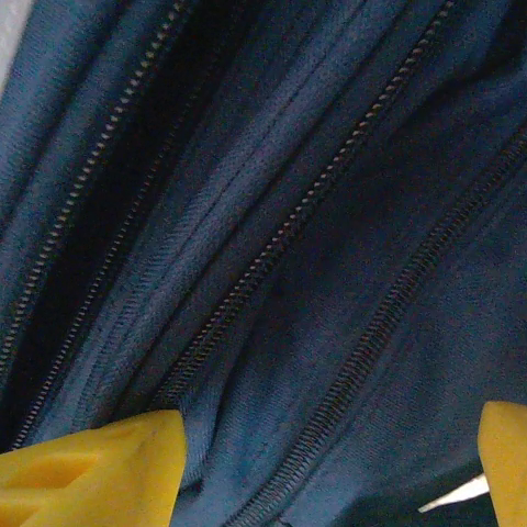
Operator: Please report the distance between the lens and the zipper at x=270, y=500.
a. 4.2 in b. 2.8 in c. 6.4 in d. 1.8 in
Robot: a
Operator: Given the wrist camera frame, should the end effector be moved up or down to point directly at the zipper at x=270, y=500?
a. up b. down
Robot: b
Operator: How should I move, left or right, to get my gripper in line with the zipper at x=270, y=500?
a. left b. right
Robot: a
